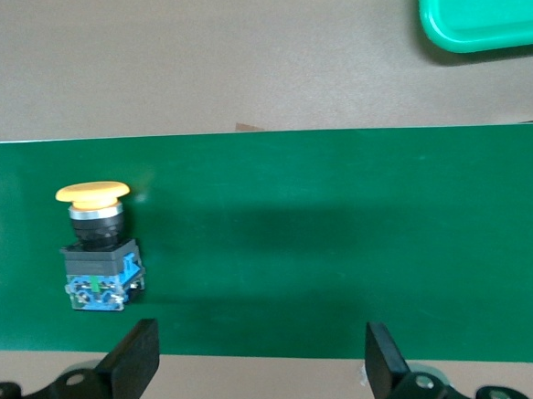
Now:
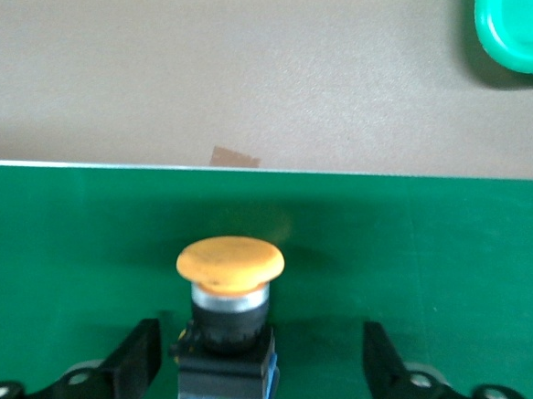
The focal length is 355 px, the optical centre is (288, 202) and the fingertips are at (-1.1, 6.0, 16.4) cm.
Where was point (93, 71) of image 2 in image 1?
[142, 73]
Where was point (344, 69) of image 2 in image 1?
[329, 59]
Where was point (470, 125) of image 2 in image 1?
[426, 94]
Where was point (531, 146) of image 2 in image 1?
[473, 107]
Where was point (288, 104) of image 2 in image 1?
[290, 88]
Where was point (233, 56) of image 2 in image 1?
[246, 54]
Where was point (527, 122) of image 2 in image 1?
[469, 89]
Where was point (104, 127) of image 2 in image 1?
[153, 114]
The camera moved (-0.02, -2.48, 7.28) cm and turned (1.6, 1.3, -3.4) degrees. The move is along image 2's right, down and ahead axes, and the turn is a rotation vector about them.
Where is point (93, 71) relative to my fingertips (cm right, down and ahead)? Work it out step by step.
Same point in image 1: (142, 73)
Lens distortion: small
Without the rotation = (142, 73) rotated by (-1.6, -1.3, 3.4) degrees = (142, 74)
Shift in x = 142 - 93 = 49 px
Pixels from centre = 142 - 288 = -146 px
Depth = (focal length * move right - pixels from centre * move ahead) / shift = (355 * (-0.02) - (-146) * 7.28) / 49 = (-7.1 - (-1062.88)) / 49 = 1055.78 / 49 = 21.5 cm
Right of the camera: about -12.0 cm
Down from the camera: about -8.0 cm
From the fingertips = (right, down, depth) - fingertips = (-12.0, -8.0, 21.5) - (-1.1, 6.0, 16.4) = (-10.9, -14.0, 5.1) cm
Is that point where the fingertips would close? no
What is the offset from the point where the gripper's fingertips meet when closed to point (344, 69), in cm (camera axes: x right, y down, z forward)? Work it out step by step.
Same point in image 1: (329, 59)
Lens distortion: small, but the parallax is too slight for a reliable depth
Depth by eye: about 20.5 cm
Right of the camera = (x - centre x) * depth / focal length = (344 - 288) * 20.5 / 355 = 3.2 cm
Down from the camera = (y - centre y) * depth / focal length = (69 - 202) * 20.5 / 355 = -7.7 cm
From the fingertips = (right, down, depth) - fingertips = (3.2, -7.7, 20.5) - (-1.1, 6.0, 16.4) = (4.3, -13.7, 4.1) cm
Is that point where the fingertips would close? no
